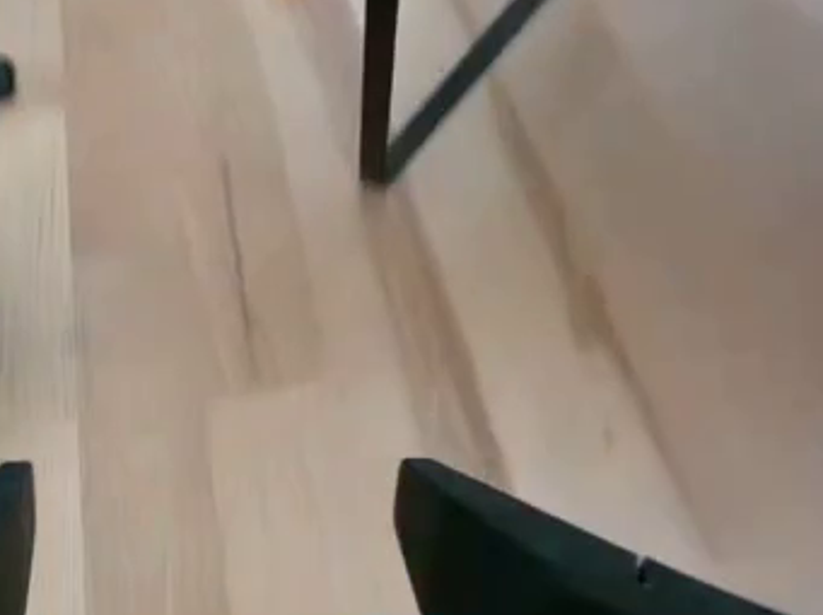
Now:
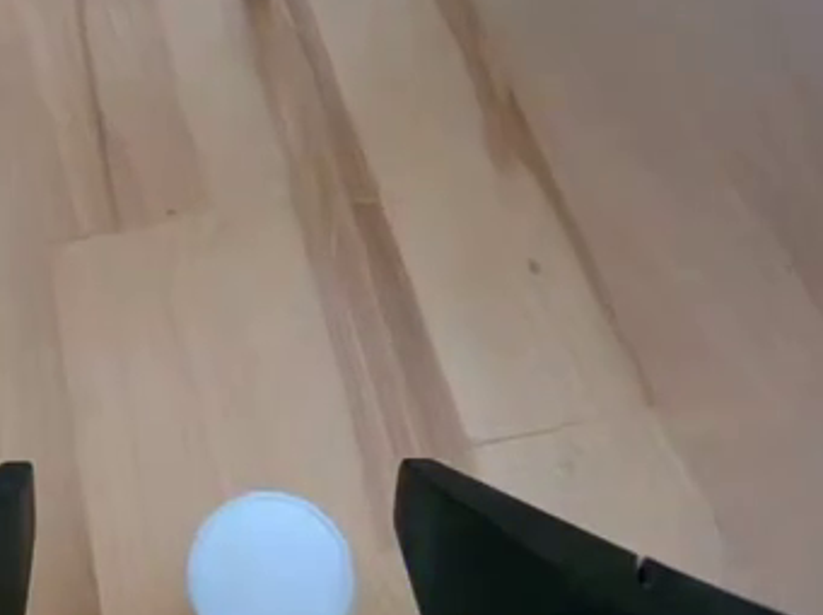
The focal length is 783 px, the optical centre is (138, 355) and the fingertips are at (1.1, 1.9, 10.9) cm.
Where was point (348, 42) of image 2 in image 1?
[450, 235]
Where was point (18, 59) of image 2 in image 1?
[178, 245]
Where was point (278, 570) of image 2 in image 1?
out of view
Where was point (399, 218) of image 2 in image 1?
[491, 390]
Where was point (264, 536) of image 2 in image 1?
out of view
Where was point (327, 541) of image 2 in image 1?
out of view
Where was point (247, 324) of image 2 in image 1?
[361, 475]
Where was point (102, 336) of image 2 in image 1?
[245, 480]
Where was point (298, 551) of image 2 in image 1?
out of view
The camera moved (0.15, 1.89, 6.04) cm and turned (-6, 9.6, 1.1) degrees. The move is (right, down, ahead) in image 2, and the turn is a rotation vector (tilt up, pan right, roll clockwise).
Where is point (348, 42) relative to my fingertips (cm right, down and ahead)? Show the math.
Match in image 1: (450, 235)
Lens distortion: small
With the camera's turn undone = (450, 235) rotated by (6, -9.6, -1.1) degrees = (308, 153)
Shift in y = 153 − 42 = 111 px
Pixels from centre = 153 − 355 = -202 px
Depth = (focal length × move down − pixels from centre × move ahead) ÷ shift = (783 × 1.89 − (-202) × 6.04) ÷ 111 = (1479.87 − (-1220.08)) ÷ 111 = 2699.95 ÷ 111 = 24.3 cm
Right of the camera = (x − centre x) × depth ÷ focal length = (348 − 138) × 24.3 ÷ 783 = 6.5 cm
Down from the camera = (y − centre y) × depth ÷ focal length = (42 − 355) × 24.3 ÷ 783 = -9.7 cm
From the fingertips = (right, down, depth) − fingertips = (6.5, -9.7, 24.3) − (1.1, 1.9, 10.9) = (5.4, -11.6, 13.4) cm
Would the fingertips close on that exact spot? no
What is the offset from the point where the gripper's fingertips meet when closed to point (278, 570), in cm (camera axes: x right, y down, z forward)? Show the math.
Match in image 1: out of view, so can't triangulate
Depth by eye ≈ 12.1 cm
Right of the camera = (x − centre x) × depth ÷ focal length = (278 − 138) × 12.1 ÷ 783 = 2.2 cm
Down from the camera = (y − centre y) × depth ÷ focal length = (570 − 355) × 12.1 ÷ 783 = 3.3 cm
From the fingertips = (right, down, depth) − fingertips = (2.2, 3.3, 12.1) − (1.1, 1.9, 10.9) = (1.1, 1.4, 1.2) cm
Would the fingertips close on that exact spot? no
